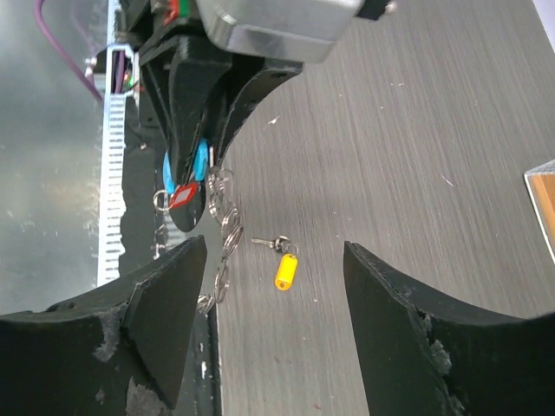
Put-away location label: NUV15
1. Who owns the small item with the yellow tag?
The photo can't show who owns the item with the yellow tag.
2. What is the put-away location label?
The put-away location label is NUV15.
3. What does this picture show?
Two black gripper fingers reach in over a grey wood-grain surface where a small metal item with a yellow tag lies, while another black gripper-like device near the top is next to a dangling metal chain.
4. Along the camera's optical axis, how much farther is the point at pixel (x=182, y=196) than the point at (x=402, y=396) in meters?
0.190 m.
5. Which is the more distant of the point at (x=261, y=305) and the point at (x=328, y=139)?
The point at (x=328, y=139).
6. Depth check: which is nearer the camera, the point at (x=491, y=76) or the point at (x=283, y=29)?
The point at (x=283, y=29).
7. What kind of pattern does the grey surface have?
The grey surface has a fine, streaky pattern like wood grain.
